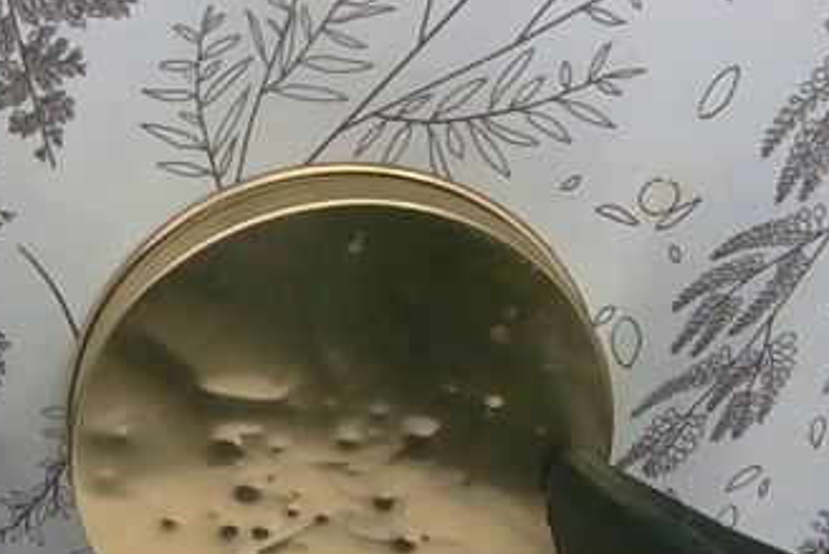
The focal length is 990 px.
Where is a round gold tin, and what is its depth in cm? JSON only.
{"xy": [334, 370], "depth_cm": 14.1}
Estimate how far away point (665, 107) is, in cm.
14.2
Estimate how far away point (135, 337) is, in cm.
13.8
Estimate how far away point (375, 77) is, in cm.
13.7
